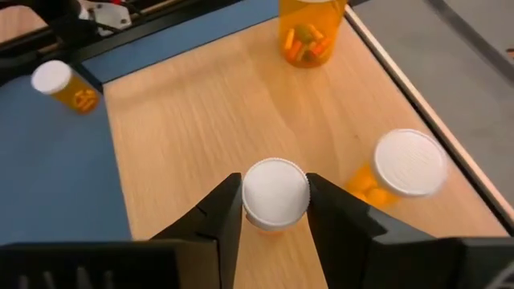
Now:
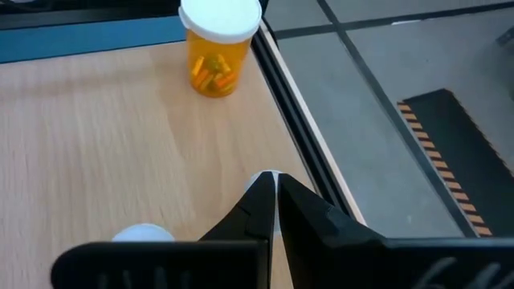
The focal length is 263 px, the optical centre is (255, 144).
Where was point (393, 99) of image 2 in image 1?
[499, 45]
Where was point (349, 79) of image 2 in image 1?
[434, 35]
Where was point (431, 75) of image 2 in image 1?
out of view
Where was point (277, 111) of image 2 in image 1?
[381, 69]
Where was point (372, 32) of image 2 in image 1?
out of view
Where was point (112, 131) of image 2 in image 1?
[223, 115]
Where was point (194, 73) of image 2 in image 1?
[287, 47]
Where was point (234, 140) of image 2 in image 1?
[341, 106]
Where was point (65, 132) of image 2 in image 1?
[185, 122]
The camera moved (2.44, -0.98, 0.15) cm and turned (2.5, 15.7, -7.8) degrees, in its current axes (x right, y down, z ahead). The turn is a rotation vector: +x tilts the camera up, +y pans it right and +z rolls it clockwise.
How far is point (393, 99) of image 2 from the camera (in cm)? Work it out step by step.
Same point in image 1: (499, 45)
Lens distortion: small
With the camera's turn undone = (499, 45) rotated by (-2.5, -15.7, 7.8) degrees = (396, 97)
Parallax in x = 396 - 393 = 3 px, too small to triangulate
Depth ~ 155.2 cm
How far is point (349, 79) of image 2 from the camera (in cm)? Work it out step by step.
Same point in image 1: (434, 35)
Lens distortion: small
With the camera's turn undone = (434, 35) rotated by (-2.5, -15.7, 7.8) degrees = (352, 79)
Parallax in x = 352 - 349 = 3 px, too small to triangulate
Depth ~ 154.3 cm
